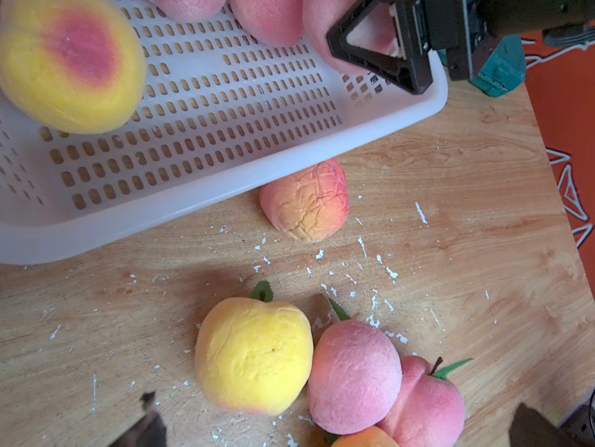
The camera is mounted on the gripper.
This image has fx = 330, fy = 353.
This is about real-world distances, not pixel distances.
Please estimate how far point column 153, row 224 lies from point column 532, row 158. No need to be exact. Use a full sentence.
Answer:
In the real scene, point column 153, row 224 and point column 532, row 158 are separated by 63 centimetres, point to point.
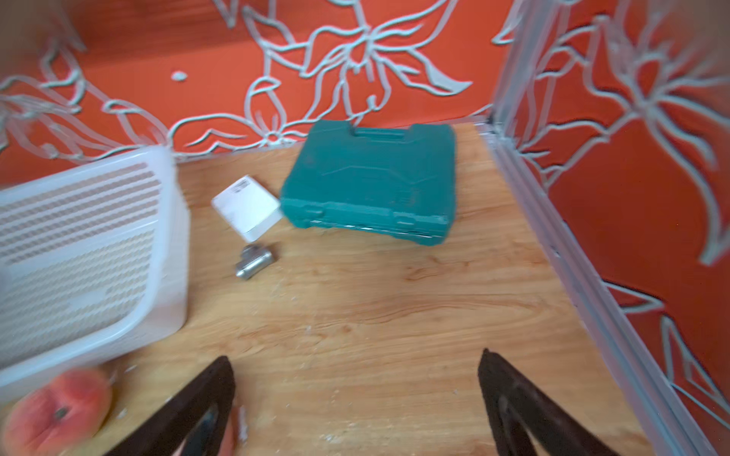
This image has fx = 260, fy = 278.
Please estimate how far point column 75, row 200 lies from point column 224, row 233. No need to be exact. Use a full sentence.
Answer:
In the real scene, point column 75, row 200 and point column 224, row 233 are separated by 21 centimetres, point to point.
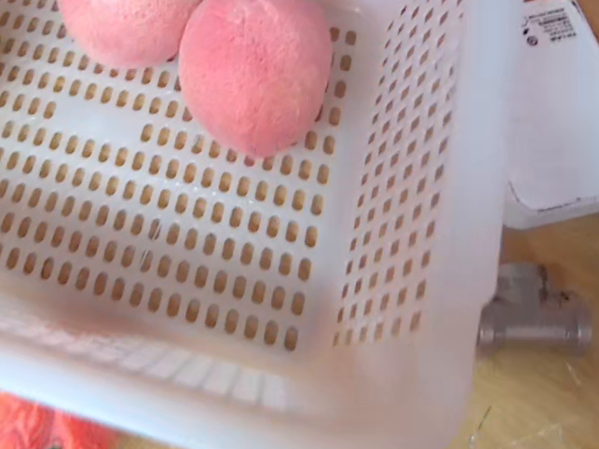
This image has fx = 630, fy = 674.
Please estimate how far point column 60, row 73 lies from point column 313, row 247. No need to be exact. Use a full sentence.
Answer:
In the real scene, point column 60, row 73 and point column 313, row 247 are separated by 17 centimetres, point to point.
